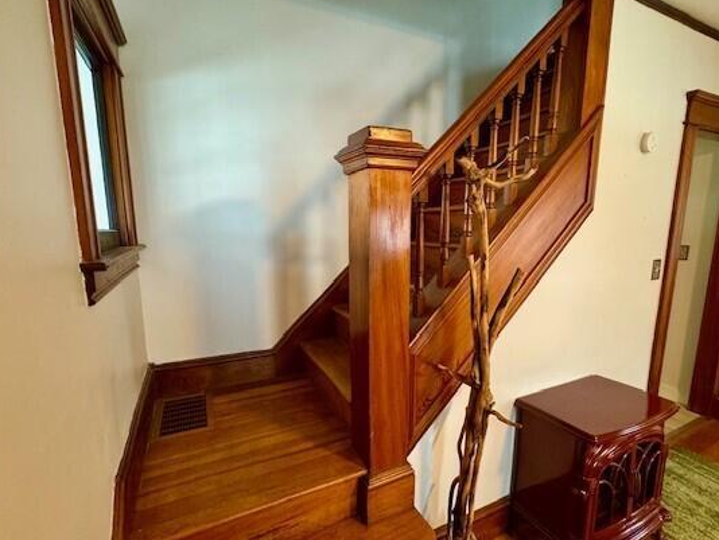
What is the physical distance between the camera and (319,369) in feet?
5.81

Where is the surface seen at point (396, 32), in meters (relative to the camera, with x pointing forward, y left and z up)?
(2.21, -0.22, 1.42)

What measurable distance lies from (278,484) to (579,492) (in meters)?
1.15

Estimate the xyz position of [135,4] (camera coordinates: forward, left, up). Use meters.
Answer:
(1.65, 1.01, 1.19)

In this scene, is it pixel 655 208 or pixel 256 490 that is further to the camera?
pixel 655 208

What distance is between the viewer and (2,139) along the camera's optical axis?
22.1 inches

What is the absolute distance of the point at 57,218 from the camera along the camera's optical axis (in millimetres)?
758

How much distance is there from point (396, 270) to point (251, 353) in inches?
47.8

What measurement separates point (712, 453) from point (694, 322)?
959 millimetres

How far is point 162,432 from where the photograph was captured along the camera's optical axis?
151cm

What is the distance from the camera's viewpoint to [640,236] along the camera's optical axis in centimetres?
188

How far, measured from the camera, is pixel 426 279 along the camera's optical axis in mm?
1761

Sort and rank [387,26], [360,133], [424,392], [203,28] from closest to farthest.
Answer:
[360,133], [424,392], [203,28], [387,26]

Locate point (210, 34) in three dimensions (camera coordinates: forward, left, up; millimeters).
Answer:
(1782, 726, 1143)

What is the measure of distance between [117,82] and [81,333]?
4.19ft

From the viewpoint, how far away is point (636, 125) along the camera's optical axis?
1761mm

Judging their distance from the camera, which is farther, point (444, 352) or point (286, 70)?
point (286, 70)

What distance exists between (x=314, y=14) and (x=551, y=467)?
2.50 m

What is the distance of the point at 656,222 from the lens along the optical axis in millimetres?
1924

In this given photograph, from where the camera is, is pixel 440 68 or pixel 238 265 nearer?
pixel 238 265

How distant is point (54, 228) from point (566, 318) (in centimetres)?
189

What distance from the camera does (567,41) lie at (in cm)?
159

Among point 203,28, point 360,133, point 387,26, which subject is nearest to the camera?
point 360,133
